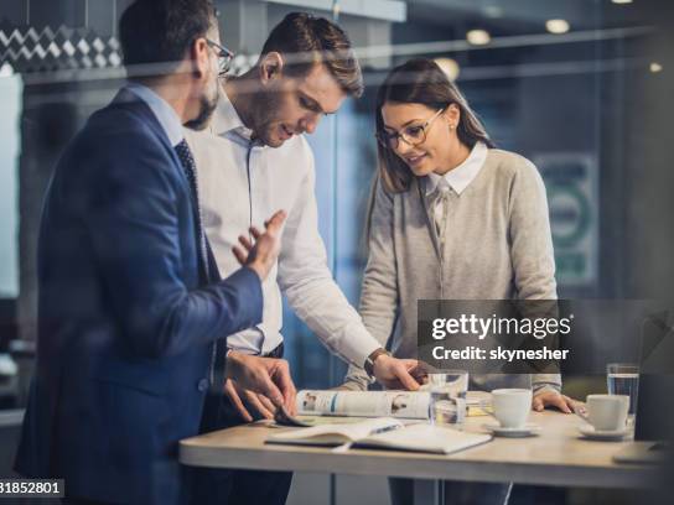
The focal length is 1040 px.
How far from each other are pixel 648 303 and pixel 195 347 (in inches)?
42.9

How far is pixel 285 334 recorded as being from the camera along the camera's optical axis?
286 centimetres

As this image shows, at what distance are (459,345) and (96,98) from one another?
1207mm

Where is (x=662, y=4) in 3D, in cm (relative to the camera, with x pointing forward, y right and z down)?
(247, 77, -59)

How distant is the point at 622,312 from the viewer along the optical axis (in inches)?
101

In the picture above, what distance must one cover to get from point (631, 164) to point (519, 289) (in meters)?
0.42

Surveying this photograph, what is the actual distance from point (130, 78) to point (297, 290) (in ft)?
2.37

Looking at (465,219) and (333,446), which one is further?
(465,219)

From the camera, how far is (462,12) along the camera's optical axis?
2.79m

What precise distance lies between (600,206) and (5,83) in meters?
1.75

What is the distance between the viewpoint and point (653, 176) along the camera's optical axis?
248 centimetres

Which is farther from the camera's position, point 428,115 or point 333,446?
point 428,115

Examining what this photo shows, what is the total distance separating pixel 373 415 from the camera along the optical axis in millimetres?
2448

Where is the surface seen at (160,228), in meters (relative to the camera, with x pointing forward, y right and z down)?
(2.34, -0.40, -0.05)

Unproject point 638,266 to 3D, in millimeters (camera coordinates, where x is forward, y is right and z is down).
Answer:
(2523, 732, 35)

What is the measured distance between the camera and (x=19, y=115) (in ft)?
10.1

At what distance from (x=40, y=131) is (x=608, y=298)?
1.66 metres

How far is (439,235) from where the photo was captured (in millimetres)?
2737

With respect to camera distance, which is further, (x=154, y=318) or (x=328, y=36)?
(x=328, y=36)

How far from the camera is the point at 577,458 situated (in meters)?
1.92

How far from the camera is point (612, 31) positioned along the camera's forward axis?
2.58 m
